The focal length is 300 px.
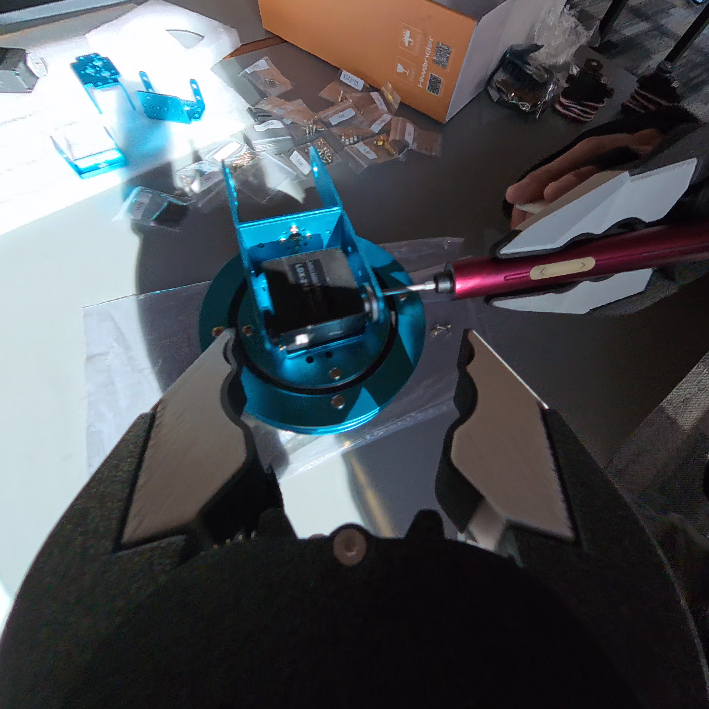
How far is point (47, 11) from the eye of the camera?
3.128 feet

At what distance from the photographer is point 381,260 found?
0.578ft

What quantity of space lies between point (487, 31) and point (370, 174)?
0.177 meters

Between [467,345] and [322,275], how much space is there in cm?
7.3

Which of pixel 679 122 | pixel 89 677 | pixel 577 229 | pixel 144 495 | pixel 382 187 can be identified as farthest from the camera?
pixel 382 187

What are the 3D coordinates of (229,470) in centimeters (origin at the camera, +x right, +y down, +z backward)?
(-2.9, 2.7, -6.8)

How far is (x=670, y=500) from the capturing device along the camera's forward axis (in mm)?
938

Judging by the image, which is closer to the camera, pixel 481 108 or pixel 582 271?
pixel 582 271

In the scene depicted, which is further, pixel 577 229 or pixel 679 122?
pixel 679 122

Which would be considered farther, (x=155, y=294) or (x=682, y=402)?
(x=682, y=402)

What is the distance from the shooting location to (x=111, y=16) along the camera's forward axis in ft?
1.222

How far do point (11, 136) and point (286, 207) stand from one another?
0.273 m

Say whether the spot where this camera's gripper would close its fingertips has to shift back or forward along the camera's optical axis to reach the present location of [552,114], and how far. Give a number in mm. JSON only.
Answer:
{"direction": "forward", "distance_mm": 217}

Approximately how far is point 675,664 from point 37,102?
0.546 metres

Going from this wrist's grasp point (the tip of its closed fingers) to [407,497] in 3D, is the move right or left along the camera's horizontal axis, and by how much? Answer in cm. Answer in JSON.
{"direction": "right", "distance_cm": 3.5}

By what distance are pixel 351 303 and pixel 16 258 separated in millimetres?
298

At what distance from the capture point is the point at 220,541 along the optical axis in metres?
0.065

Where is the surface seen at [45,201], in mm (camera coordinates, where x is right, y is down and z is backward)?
(-273, -135, -263)

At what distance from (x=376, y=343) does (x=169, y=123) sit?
0.348m

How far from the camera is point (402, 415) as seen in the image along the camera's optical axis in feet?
0.715

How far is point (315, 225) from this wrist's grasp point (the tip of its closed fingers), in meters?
0.058

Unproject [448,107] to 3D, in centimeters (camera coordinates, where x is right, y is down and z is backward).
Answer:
(10.4, -27.3, -32.8)

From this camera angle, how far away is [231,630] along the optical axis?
0.139 ft

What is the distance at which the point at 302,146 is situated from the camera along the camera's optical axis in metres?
0.315

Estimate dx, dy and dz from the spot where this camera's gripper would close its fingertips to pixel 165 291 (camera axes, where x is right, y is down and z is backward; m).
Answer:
(-0.154, -0.037, -0.089)

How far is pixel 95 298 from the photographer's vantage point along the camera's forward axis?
23.4 centimetres

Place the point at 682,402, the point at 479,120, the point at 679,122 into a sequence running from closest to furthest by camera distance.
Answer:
the point at 679,122, the point at 479,120, the point at 682,402
